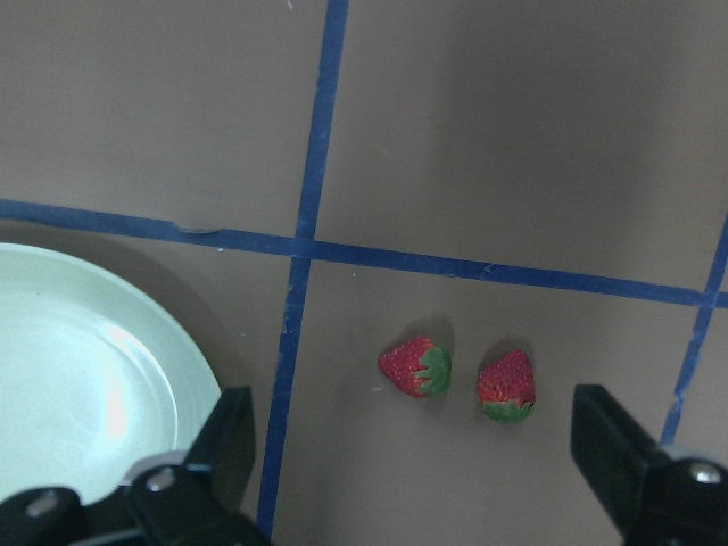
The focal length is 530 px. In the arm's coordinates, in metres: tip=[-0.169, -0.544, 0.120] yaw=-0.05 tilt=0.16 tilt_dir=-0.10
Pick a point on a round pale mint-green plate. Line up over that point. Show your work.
Round pale mint-green plate: at (107, 386)
Spot straight below the gripper: (361, 295)
Gap right in the picture ≈ -0.128 m
Gap up in the picture ≈ -0.037 m
Picture right, in the arm's axes = (cos(yaw), sin(yaw)) = (cos(-0.05), sin(-0.05)) = (0.999, -0.050)
Picture up, in the arm's axes = (-sin(yaw), cos(yaw)) = (0.050, 0.999)
Move = gap right · picture right + gap up · picture up = -0.128 · (0.999, -0.050) + (-0.037) · (0.050, 0.999) = (-0.130, -0.031) m
Target = tip + move = (-0.169, -0.544) + (-0.130, -0.031) = (-0.299, -0.575) m
Length of the move = √((-0.130)² + (-0.031)²) = 0.134 m
Lined up to begin with (within 0.02 m)? 0.134 ≥ 0.02, so no
